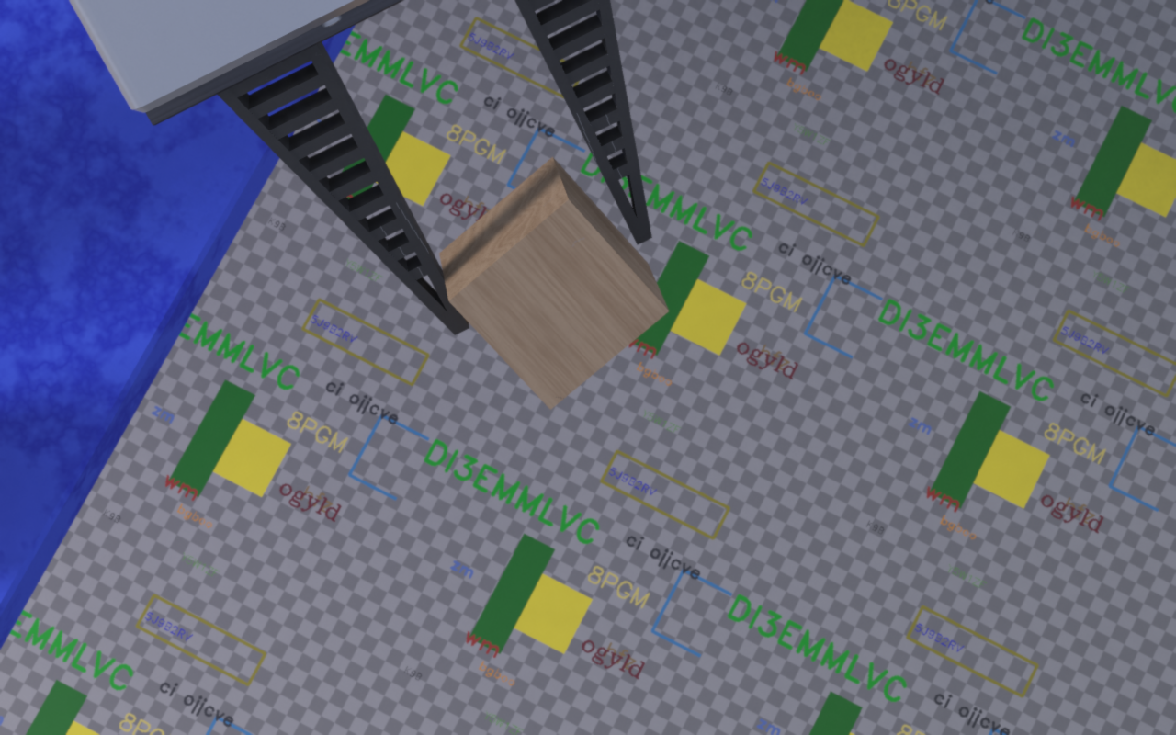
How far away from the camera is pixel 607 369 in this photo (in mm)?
1693

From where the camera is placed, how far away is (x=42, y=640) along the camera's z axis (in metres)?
1.653

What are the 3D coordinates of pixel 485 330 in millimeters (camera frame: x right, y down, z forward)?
(-25, -9, 649)

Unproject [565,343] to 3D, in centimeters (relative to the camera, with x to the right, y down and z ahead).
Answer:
(-0.6, -0.6, 65.2)

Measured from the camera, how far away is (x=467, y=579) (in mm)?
1663

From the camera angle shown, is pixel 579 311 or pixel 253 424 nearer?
pixel 579 311

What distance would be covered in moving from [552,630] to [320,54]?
3.453 feet

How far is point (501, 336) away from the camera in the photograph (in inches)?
25.58

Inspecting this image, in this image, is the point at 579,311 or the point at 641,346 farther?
the point at 641,346

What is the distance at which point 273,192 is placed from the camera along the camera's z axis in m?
1.718

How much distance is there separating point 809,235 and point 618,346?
1071 mm

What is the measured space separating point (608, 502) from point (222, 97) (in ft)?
3.466

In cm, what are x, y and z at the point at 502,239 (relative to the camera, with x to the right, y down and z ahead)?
(-2.1, -3.2, 65.3)

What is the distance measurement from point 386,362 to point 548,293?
1.053m

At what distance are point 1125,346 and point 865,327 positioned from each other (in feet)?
0.547

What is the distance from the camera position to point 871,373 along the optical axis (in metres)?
1.693

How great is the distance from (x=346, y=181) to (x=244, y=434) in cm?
105.1

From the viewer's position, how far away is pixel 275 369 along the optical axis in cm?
169.2

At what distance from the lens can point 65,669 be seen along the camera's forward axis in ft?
5.411

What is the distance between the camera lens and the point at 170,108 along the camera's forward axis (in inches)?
24.88

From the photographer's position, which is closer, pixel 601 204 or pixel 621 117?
pixel 621 117
